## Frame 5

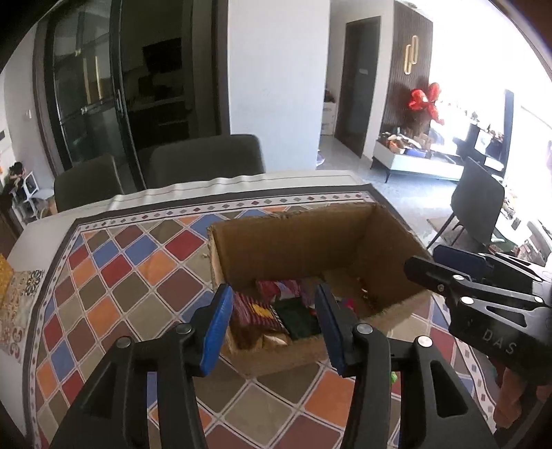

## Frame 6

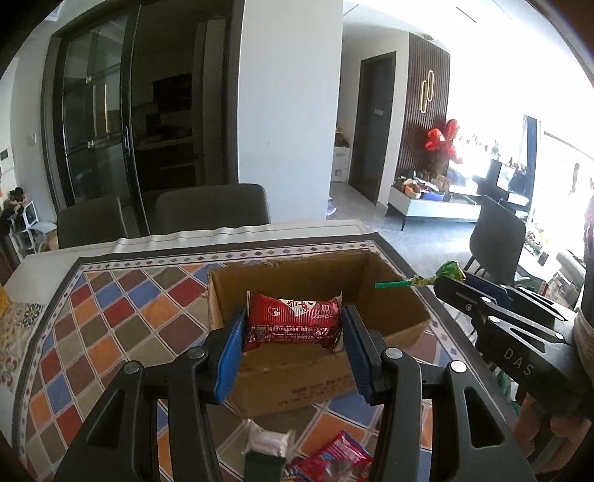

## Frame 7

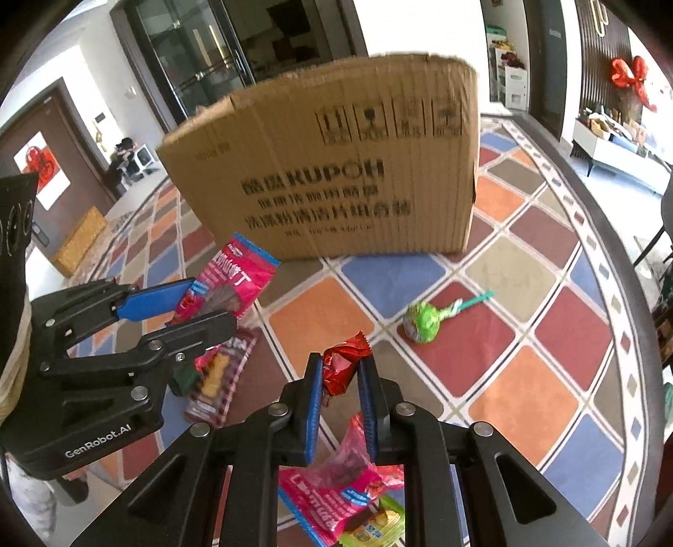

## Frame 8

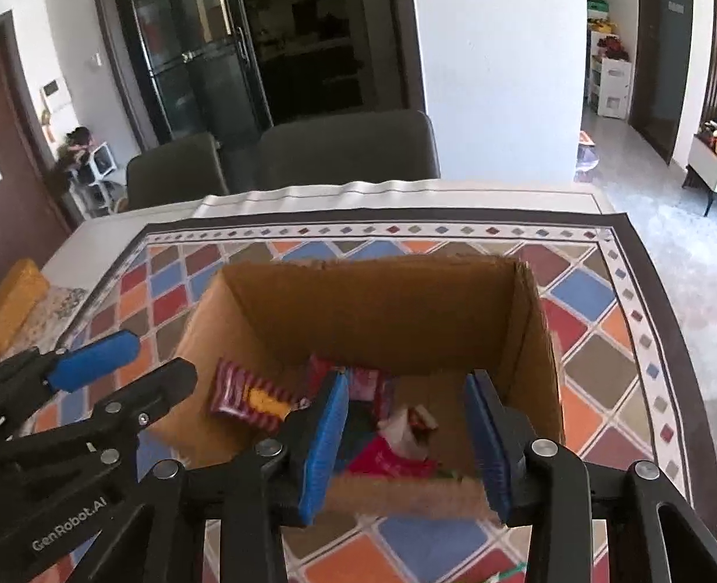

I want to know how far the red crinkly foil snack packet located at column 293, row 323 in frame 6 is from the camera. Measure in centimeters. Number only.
10.6
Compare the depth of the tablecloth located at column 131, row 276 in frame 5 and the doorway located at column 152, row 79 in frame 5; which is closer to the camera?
tablecloth
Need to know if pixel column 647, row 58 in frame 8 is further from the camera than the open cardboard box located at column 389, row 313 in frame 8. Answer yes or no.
yes
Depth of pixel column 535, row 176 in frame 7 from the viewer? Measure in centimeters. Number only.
24.1
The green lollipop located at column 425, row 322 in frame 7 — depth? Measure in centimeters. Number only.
15.2
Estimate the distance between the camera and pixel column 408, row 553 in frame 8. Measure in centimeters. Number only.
22.6
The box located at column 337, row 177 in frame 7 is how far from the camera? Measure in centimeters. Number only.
15.7
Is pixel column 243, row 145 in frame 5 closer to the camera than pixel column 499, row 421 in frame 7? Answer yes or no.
no
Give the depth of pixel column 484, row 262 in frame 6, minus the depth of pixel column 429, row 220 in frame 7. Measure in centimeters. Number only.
88.1
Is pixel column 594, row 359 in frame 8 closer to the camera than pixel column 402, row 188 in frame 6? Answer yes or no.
yes
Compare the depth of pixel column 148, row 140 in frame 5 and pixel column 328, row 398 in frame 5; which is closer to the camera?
pixel column 328, row 398 in frame 5
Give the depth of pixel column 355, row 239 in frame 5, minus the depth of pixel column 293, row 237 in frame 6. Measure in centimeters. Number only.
-32.9
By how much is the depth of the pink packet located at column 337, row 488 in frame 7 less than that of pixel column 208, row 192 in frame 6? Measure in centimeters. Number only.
54.9
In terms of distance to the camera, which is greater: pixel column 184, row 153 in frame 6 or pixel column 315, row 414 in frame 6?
pixel column 184, row 153 in frame 6
